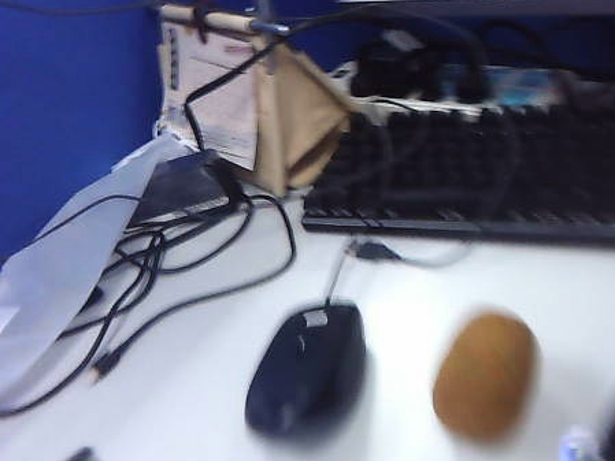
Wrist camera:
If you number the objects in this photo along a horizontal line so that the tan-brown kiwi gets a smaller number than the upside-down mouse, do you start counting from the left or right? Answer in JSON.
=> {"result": "right"}
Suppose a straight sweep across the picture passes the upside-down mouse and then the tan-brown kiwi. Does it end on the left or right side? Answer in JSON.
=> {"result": "right"}
